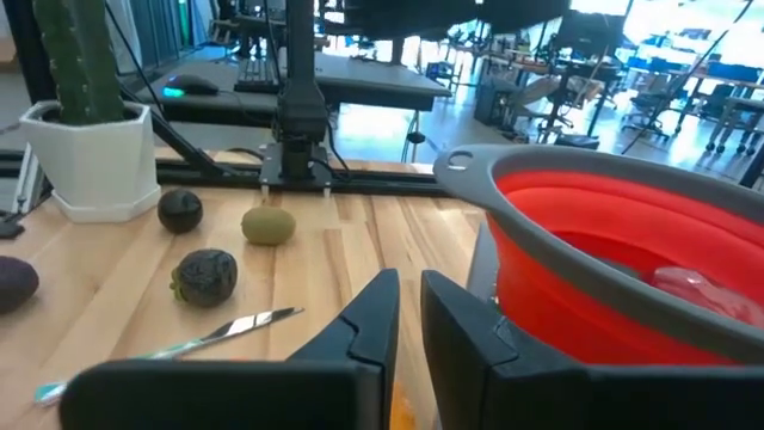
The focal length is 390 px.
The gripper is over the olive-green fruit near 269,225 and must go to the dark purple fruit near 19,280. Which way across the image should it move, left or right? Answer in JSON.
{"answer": "left"}
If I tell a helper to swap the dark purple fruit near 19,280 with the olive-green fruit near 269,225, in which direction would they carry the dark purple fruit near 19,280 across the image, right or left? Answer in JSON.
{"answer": "right"}
